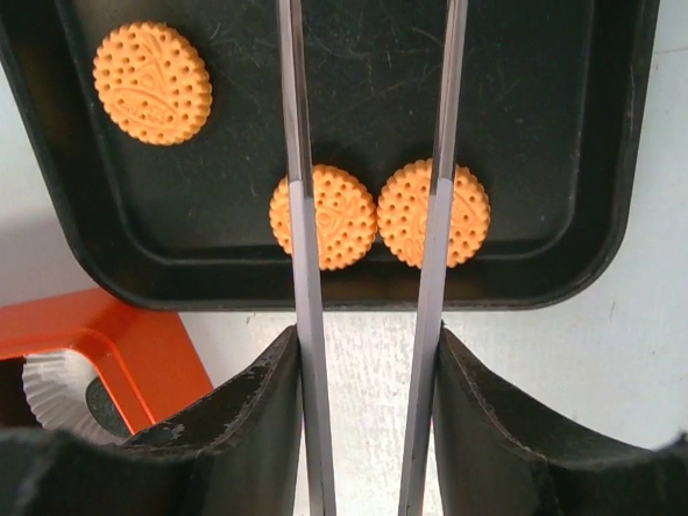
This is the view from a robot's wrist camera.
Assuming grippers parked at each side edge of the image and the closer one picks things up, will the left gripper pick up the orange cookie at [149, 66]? yes
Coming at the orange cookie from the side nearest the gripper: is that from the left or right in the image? right
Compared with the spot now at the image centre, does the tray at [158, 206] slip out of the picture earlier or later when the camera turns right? earlier
